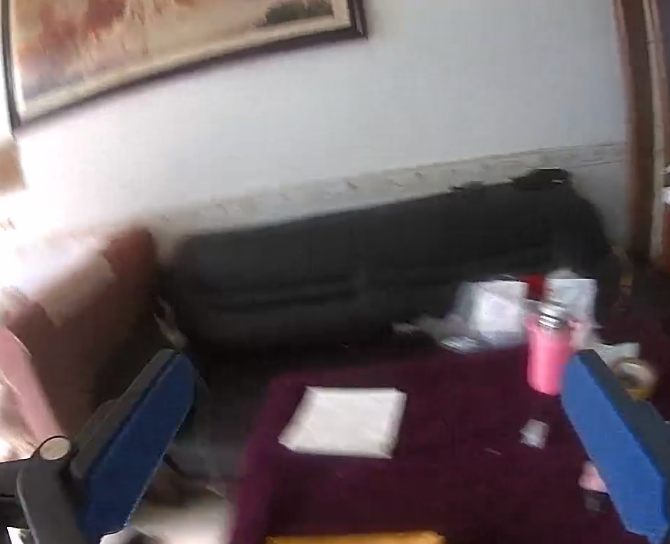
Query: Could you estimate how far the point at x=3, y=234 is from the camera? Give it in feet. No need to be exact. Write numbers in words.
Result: Six feet
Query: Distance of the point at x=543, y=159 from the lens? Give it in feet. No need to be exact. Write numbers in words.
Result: Six feet
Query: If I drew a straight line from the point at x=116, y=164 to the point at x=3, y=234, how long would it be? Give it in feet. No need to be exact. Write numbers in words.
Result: Three feet
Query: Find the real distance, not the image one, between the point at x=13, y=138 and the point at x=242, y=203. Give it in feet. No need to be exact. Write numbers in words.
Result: Four feet
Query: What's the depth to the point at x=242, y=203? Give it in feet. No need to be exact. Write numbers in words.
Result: Six feet
